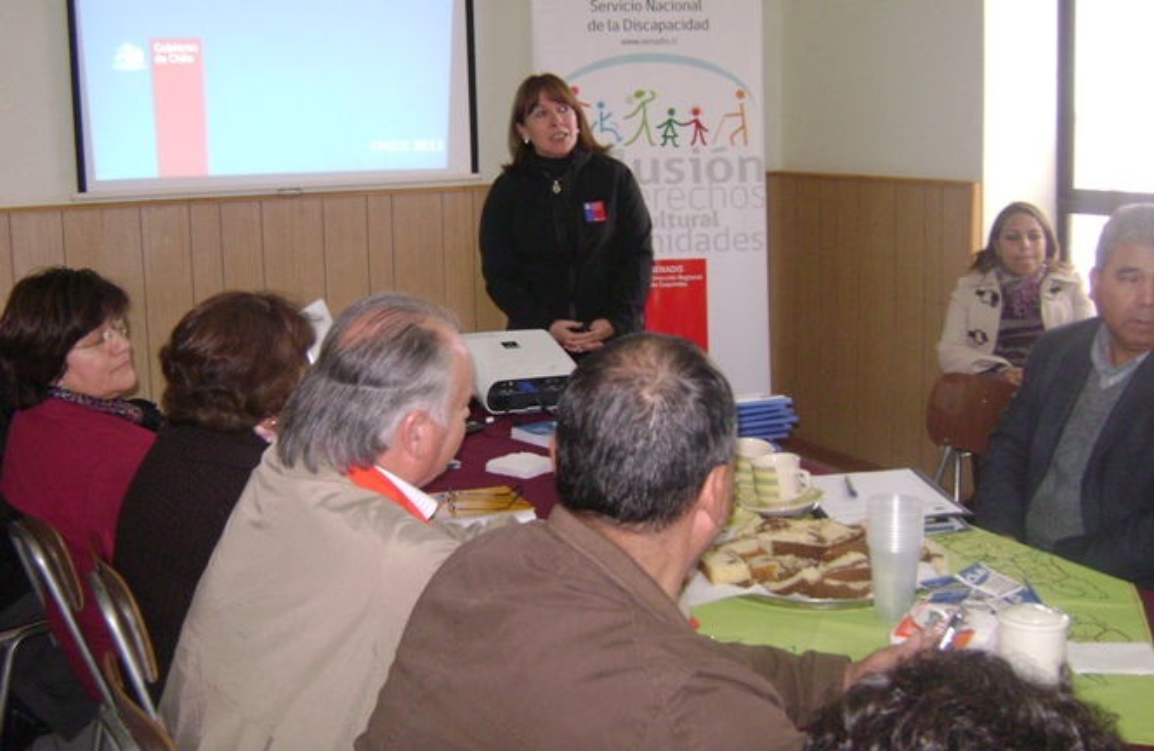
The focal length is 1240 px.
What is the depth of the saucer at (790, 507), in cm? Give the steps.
Endpoints: (748, 511), (822, 491)
Real size ~ 14.4 cm
Size in the image = sqrt((822 - 748)**2 + (511 - 491)**2) = 77 px
Distance = focal length * real size / size in the image = 1240 * 14.4 / 77 = 231.9 cm
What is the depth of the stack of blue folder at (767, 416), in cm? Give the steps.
Endpoints: (737, 419), (798, 419)
Real size ~ 14.3 cm
Size in the image = 798 - 737 = 61 px
Distance = focal length * real size / size in the image = 1240 * 14.3 / 61 = 290.7 cm
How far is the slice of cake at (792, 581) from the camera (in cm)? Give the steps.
Endpoints: (767, 592), (821, 574)
Real size ~ 8.8 cm
Size in the image = sqrt((821 - 767)**2 + (592 - 574)**2) = 57 px
Distance = focal length * real size / size in the image = 1240 * 8.8 / 57 = 191.4 cm
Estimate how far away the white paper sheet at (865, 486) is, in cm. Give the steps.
Endpoints: (823, 509), (961, 503)
Real size ~ 26.9 cm
Size in the image = sqrt((961 - 823)**2 + (509 - 503)**2) = 138 px
Distance = focal length * real size / size in the image = 1240 * 26.9 / 138 = 241.7 cm
